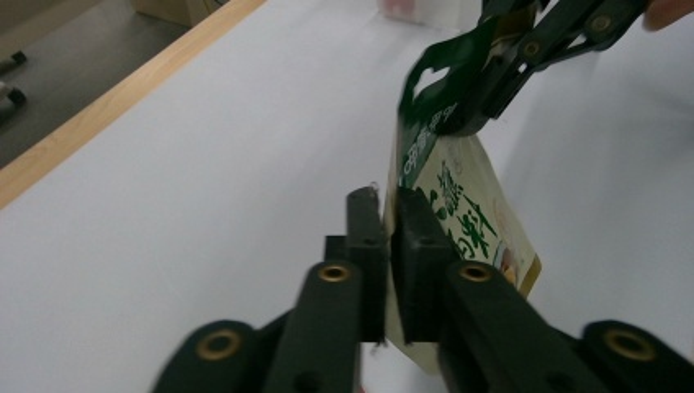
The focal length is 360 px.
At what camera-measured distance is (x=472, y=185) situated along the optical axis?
0.571 ft

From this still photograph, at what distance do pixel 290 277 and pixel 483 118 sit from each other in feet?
0.536

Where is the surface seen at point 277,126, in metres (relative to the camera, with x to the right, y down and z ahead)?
(-0.066, -0.066, 0.335)

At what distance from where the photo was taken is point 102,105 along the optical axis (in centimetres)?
41.7

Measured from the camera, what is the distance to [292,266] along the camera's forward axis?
0.832ft

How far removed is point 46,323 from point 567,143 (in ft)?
1.363

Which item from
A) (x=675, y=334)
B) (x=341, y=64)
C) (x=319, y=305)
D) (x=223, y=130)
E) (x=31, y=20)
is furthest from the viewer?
(x=31, y=20)

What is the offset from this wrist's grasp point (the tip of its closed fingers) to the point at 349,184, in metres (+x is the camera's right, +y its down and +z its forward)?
(-0.008, -0.017, 0.175)

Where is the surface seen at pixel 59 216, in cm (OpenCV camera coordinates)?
(-24.8, 1.7, 30.3)

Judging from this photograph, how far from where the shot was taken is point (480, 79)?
0.463 ft

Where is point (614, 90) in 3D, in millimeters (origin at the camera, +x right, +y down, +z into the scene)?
(238, -94, 314)

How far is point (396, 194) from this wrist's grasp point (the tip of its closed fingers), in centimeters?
1.1

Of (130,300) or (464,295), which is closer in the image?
(464,295)

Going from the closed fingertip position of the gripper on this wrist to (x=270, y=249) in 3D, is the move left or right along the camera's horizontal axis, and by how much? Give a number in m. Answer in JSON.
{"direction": "left", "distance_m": 0.066}

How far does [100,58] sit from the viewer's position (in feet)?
5.174

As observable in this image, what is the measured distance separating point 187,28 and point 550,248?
1843 mm

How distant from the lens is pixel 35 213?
0.308 meters

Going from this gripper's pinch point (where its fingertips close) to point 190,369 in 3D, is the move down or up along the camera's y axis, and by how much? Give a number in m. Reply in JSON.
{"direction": "down", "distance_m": 0.018}

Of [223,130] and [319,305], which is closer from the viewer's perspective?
[319,305]

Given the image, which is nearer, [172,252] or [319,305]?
[319,305]

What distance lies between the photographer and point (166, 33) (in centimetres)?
163.4

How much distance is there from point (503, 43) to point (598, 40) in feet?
0.103

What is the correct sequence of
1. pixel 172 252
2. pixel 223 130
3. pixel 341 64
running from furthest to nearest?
1. pixel 341 64
2. pixel 223 130
3. pixel 172 252

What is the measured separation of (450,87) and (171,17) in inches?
75.89

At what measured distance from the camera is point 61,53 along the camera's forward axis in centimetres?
163.4

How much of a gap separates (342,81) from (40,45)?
2072 mm

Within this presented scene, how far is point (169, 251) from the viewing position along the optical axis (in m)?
0.272
